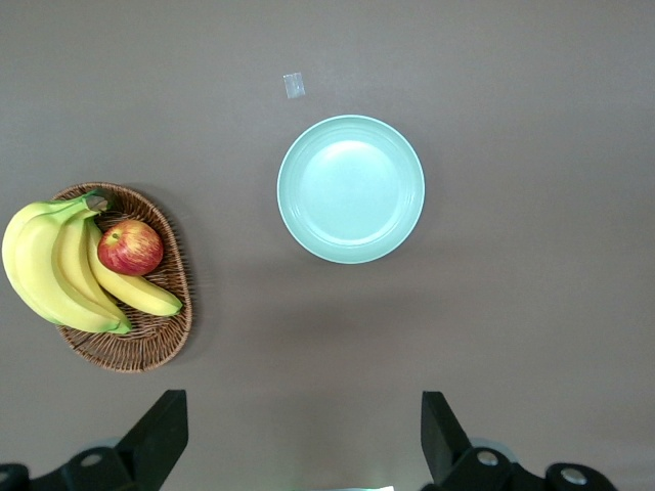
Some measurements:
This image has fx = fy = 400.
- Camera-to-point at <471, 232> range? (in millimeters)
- 564mm
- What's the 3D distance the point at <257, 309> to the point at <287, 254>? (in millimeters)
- 96mm
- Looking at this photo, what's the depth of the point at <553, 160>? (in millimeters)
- 542mm
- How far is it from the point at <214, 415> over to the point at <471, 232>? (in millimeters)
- 486mm
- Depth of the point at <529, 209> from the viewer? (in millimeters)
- 556mm
